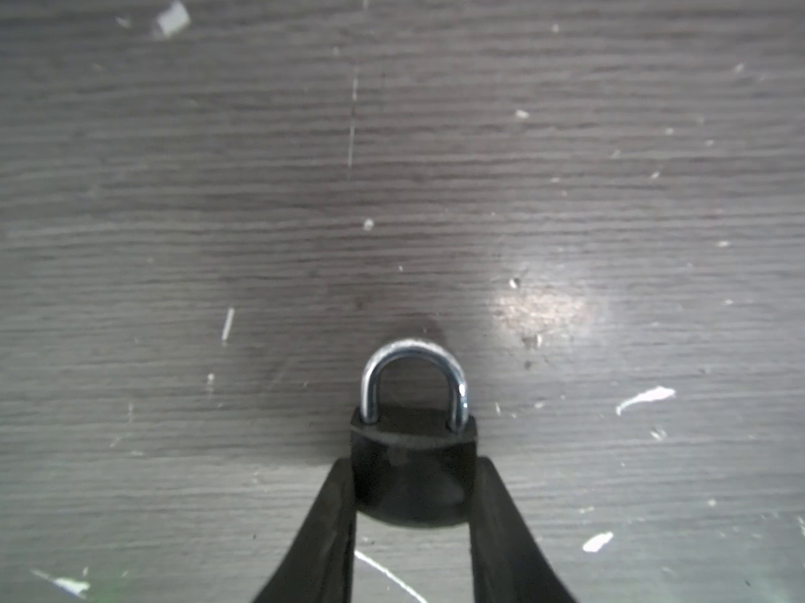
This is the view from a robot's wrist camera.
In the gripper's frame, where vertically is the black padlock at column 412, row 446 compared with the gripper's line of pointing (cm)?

1.9 cm up relative to the gripper axis.

